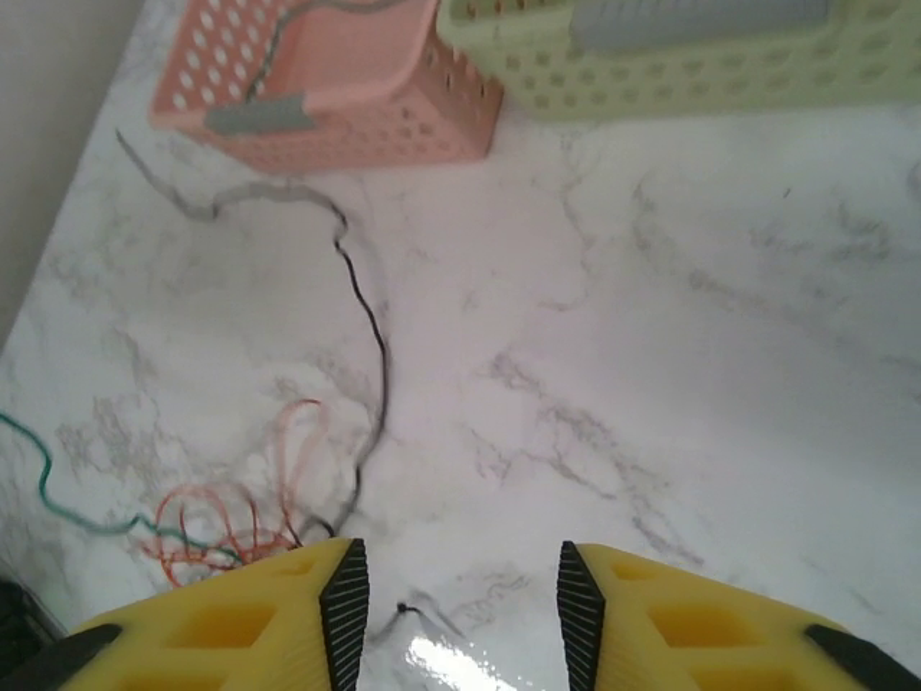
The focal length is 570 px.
Q: Figure out whether the green basket @ column 858, row 56 lies left or right of the hand.
A: Right.
Q: Test item: indicate whether the pink basket @ column 363, row 89 is located left or right of the gripper.
A: Left.
Q: fingertips to the pink basket @ column 363, row 89, forward component along the tool axis only? A rough figure will do.
A: Around 21cm.
Q: My hand camera: how far up or down to the green basket @ column 858, row 56 from my aim? A rough figure will do.
A: Up: 8cm.
